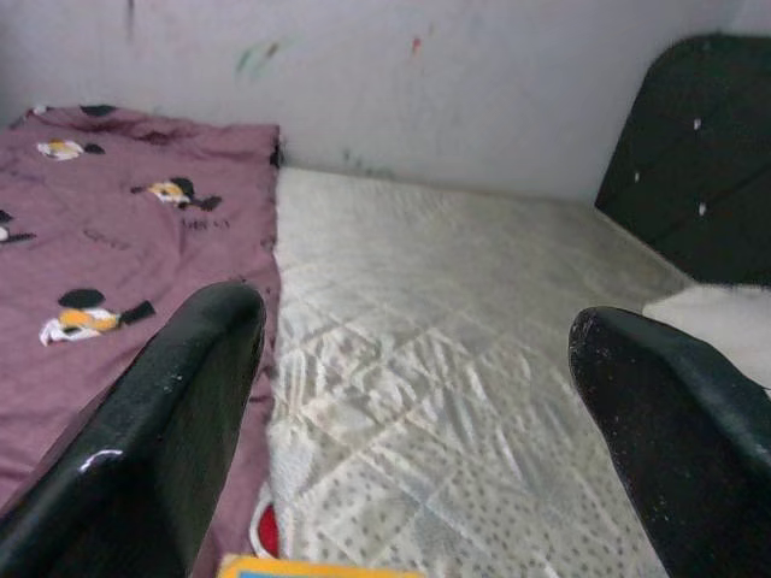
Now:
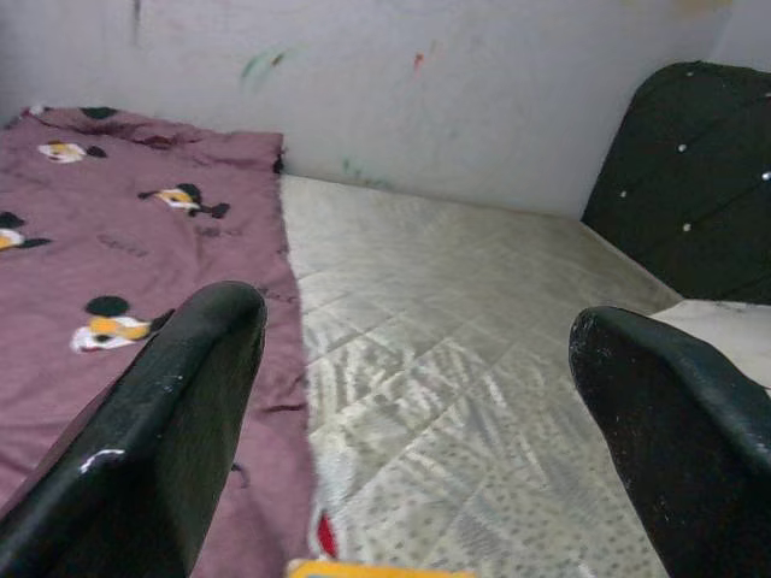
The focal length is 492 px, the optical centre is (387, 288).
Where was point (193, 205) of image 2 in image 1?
[183, 198]
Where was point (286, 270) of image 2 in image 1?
[268, 261]
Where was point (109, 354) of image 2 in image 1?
[72, 346]
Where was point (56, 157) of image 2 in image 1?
[53, 154]
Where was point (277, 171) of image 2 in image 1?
[275, 163]
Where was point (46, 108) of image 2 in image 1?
[48, 108]
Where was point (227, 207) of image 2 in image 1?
[218, 200]
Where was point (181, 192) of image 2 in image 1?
[173, 185]
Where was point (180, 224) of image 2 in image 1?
[166, 217]
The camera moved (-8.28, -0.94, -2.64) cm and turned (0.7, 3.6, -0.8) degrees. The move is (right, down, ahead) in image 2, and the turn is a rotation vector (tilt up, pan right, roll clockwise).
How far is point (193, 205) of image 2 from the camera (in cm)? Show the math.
Same point in image 1: (183, 198)
Lens distortion: small
With the camera's turn undone = (183, 198) rotated by (-0.7, -3.6, 0.8) degrees = (148, 199)
Shift in x = 148 − 193 = -45 px
Pixels from centre = 148 − 387 = -239 px
Depth = (focal length × move right − pixels from centre × move ahead) ÷ shift = (492 × (-8.28) − (-239) × (-2.64)) ÷ (-45) = (-4073.76 − 630.96) ÷ (-45) = -4704.72 ÷ (-45) = 104.5 cm
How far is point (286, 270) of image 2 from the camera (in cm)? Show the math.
Same point in image 1: (268, 261)
Lens distortion: small
With the camera's turn undone = (268, 261) rotated by (-0.7, -3.6, 0.8) degrees = (235, 265)
Shift in x = 235 − 286 = -51 px
Pixels from centre = 235 − 387 = -152 px
Depth = (focal length × move right − pixels from centre × move ahead) ÷ shift = (492 × (-8.28) − (-152) × (-2.64)) ÷ (-51) = (-4073.76 − 401.28) ÷ (-51) = -4475.04 ÷ (-51) = 87.7 cm
